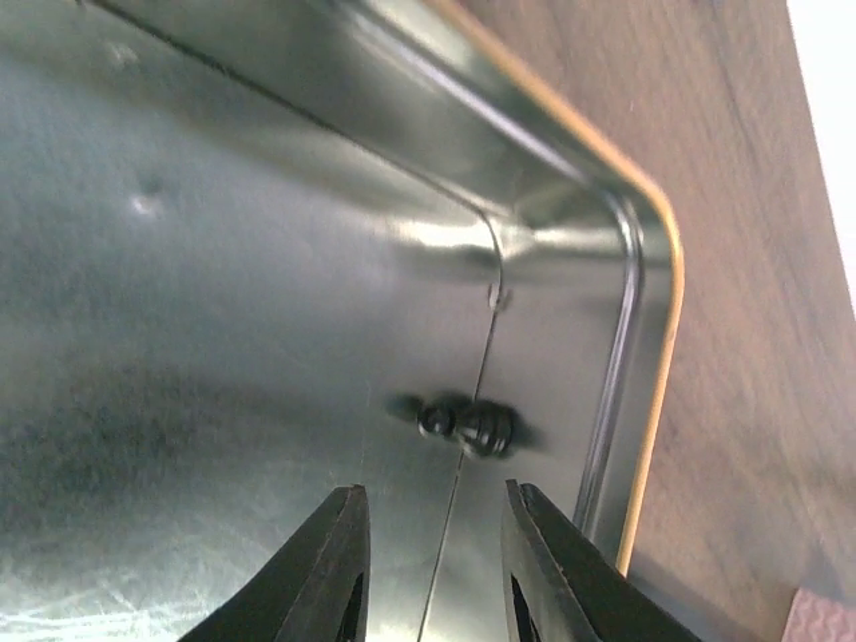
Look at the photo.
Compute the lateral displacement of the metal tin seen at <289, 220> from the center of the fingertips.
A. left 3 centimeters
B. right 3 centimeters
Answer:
A. left 3 centimeters
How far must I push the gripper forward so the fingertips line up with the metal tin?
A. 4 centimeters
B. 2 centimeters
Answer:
A. 4 centimeters
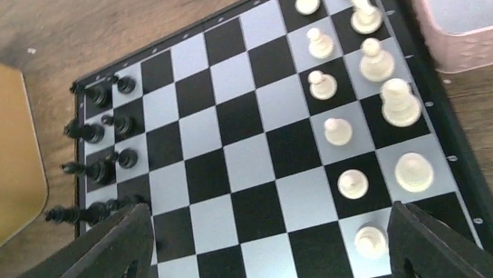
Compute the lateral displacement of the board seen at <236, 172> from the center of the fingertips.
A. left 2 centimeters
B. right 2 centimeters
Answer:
A. left 2 centimeters
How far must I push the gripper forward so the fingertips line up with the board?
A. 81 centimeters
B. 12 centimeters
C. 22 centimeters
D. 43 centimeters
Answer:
B. 12 centimeters
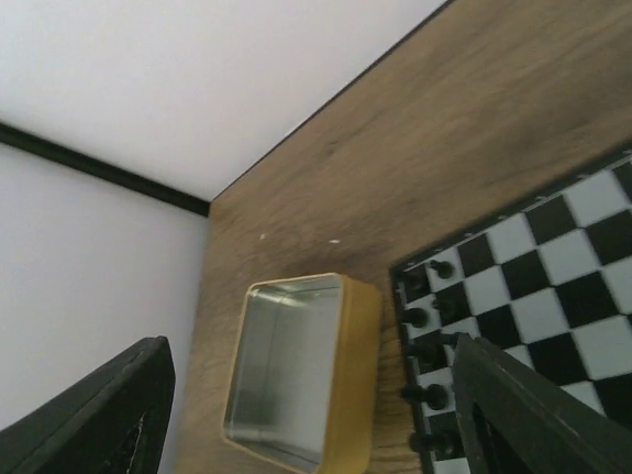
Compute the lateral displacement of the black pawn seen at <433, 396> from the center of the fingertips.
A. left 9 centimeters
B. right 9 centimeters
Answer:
B. right 9 centimeters
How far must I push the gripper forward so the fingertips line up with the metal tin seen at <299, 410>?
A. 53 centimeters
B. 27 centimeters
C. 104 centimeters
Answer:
B. 27 centimeters
